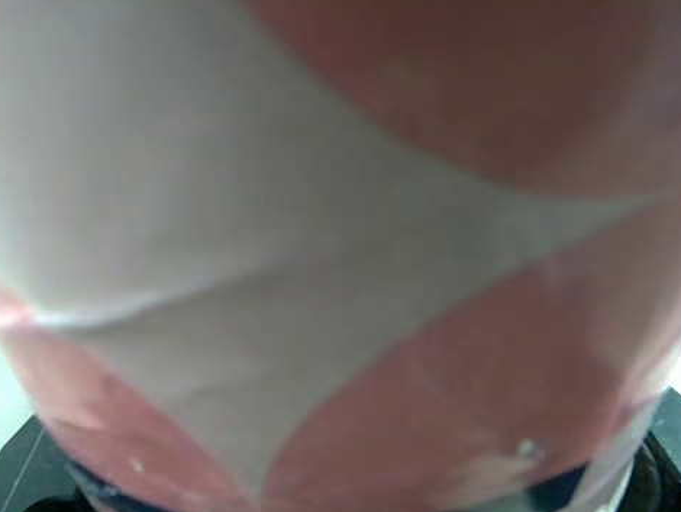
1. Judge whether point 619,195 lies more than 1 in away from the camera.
yes
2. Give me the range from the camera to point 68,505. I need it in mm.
61 mm
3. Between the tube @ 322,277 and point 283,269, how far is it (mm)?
4 mm
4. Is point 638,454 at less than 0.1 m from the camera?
yes
